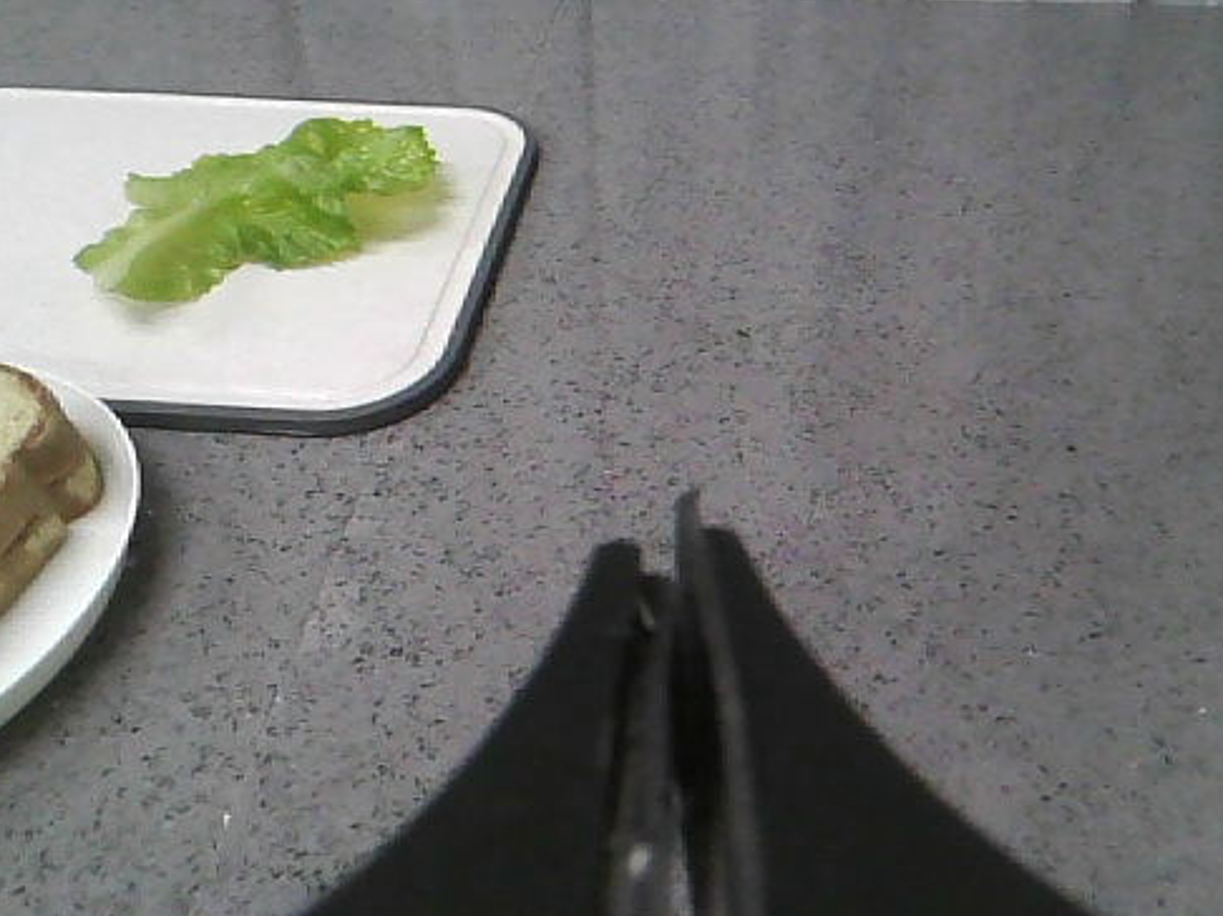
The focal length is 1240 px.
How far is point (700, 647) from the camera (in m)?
0.092
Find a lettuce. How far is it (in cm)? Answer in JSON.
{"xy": [288, 202], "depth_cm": 52.1}
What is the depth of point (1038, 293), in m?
0.505
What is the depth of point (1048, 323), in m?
0.488
